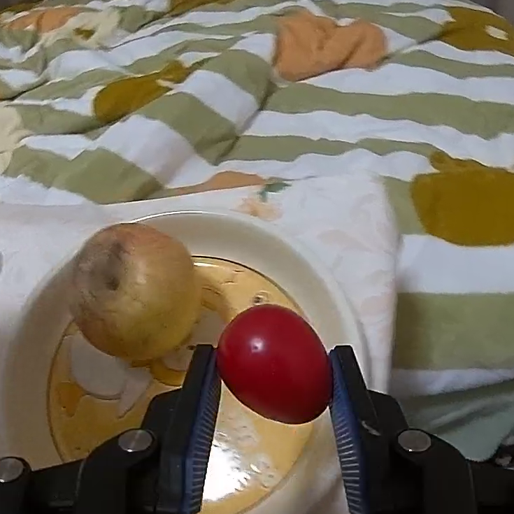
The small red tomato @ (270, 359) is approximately 3 cm in width.
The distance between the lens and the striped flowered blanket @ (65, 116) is 68 cm.
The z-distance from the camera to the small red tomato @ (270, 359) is 10 cm.
